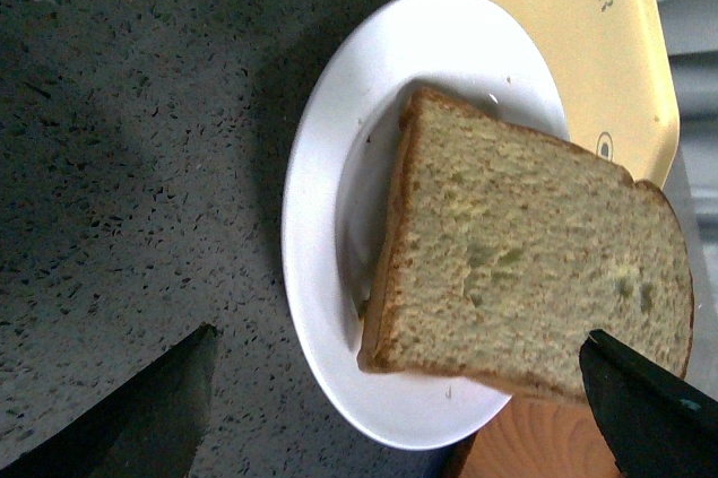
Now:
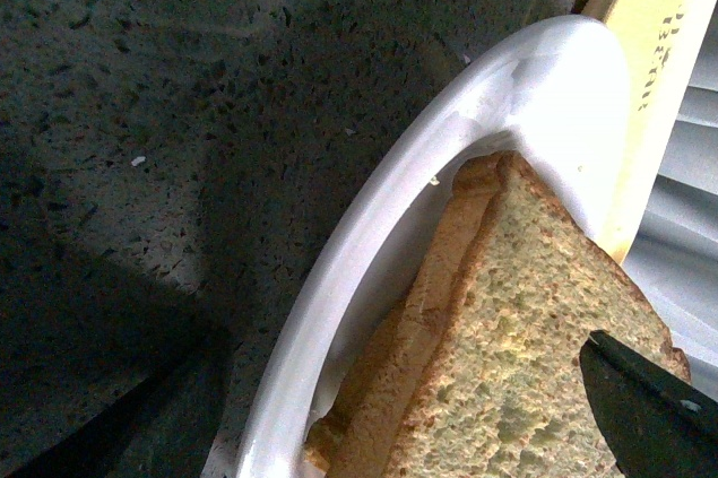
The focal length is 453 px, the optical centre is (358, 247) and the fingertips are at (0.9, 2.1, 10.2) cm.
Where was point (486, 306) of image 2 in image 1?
[431, 186]
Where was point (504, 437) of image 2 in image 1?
[474, 265]
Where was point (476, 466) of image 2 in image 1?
[455, 284]
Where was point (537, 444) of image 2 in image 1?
[504, 265]
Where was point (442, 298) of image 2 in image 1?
[398, 190]
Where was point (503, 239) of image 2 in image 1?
[431, 143]
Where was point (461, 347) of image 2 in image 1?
[419, 214]
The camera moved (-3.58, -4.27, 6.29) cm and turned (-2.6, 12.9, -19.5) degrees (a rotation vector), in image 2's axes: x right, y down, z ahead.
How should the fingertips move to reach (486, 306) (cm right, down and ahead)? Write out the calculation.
Same point in image 1: (431, 186)
Lens distortion: small
With the camera's turn undone = (431, 186) rotated by (2.6, -12.9, 19.5) degrees = (350, 177)
Parallax in x = 350 − 486 = -136 px
Pixels from centre = 350 − 358 = -8 px
Depth = (focal length × move right − pixels from centre × move ahead) ÷ parallax = (453 × (-3.58) − (-8) × 6.29) ÷ (-136) = (-1621.74 − (-50.32)) ÷ (-136) = -1571.42 ÷ (-136) = 11.6 cm
Right of the camera = (x − centre x) × depth ÷ focal length = (486 − 358) × 11.6 ÷ 453 = 3.3 cm
Down from the camera = (y − centre y) × depth ÷ focal length = (306 − 247) × 11.6 ÷ 453 = 1.5 cm
Offset = (right, down, depth) − fingertips = (3.3, 1.5, 11.6) − (0.9, 2.1, 10.2) = (2.4, -0.6, 1.4) cm
Is that point where the fingertips would close? maybe
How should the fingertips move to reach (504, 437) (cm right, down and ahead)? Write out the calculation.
Same point in image 1: (474, 265)
Lens distortion: small
With the camera's turn undone = (474, 265) rotated by (2.6, -12.9, 19.5) degrees = (363, 264)
Parallax in y = 264 − 437 = -173 px
Pixels from centre = 264 − 247 = 17 px
Depth = (focal length × move down − pixels from centre × move ahead) ÷ parallax = (453 × (-4.27) − 17 × 6.29) ÷ (-173) = (-1934.31 − 106.93) ÷ (-173) = -2041.24 ÷ (-173) = 11.8 cm
Right of the camera = (x − centre x) × depth ÷ focal length = (504 − 358) × 11.8 ÷ 453 = 3.8 cm
Down from the camera = (y − centre y) × depth ÷ focal length = (437 − 247) × 11.8 ÷ 453 = 4.9 cm
Offset = (right, down, depth) − fingertips = (3.8, 4.9, 11.8) − (0.9, 2.1, 10.2) = (2.9, 2.8, 1.6) cm
Is that point where the fingertips would close? no
